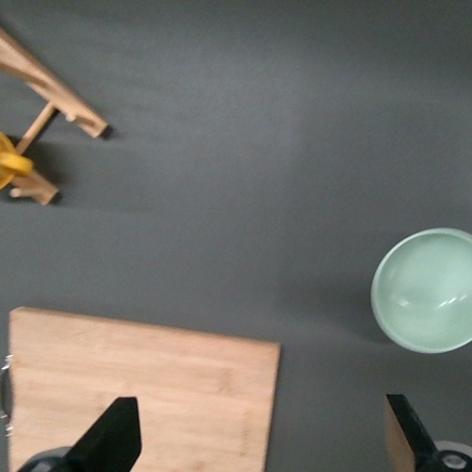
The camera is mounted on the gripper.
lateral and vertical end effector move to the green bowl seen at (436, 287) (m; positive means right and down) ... [0.179, -0.007]
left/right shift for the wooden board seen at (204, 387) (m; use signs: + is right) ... -0.096
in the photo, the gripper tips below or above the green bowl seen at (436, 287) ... below
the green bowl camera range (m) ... 0.484
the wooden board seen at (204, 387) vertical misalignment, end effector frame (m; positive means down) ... 0.119
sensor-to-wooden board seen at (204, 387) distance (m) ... 0.515
